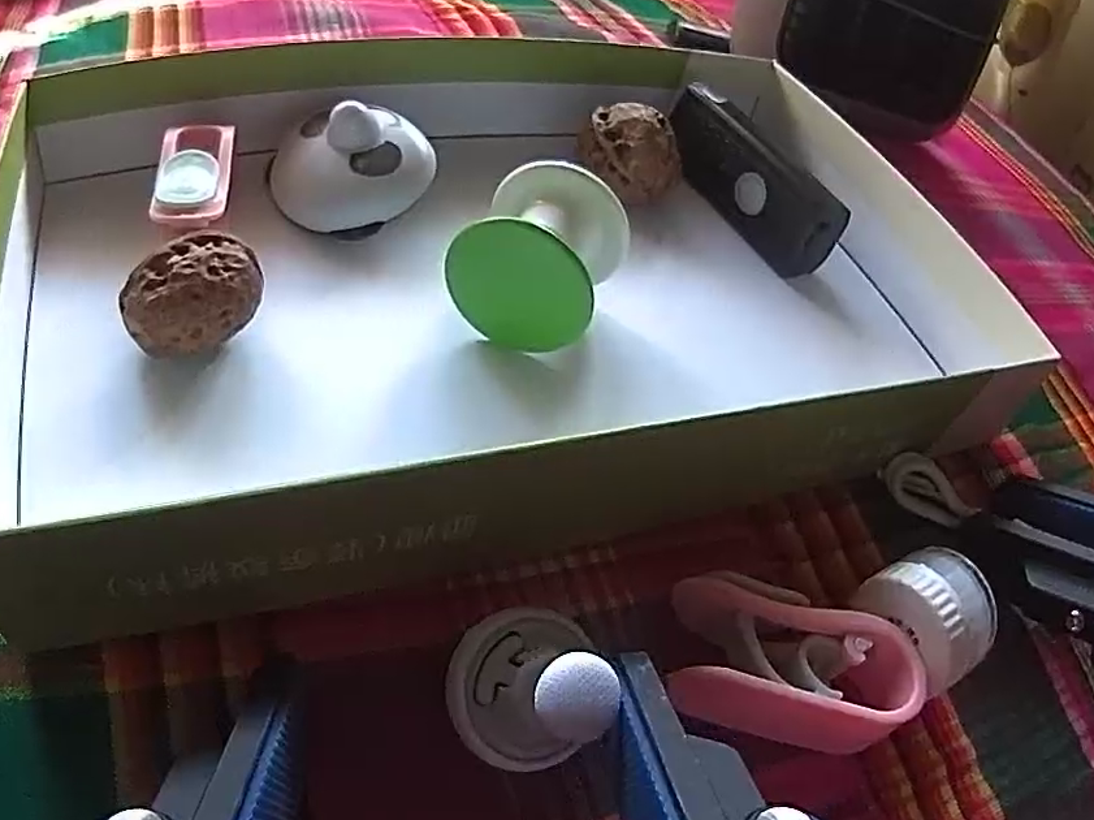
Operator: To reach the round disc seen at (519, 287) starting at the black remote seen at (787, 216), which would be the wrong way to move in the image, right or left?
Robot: right
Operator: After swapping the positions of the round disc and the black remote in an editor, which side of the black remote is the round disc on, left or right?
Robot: right
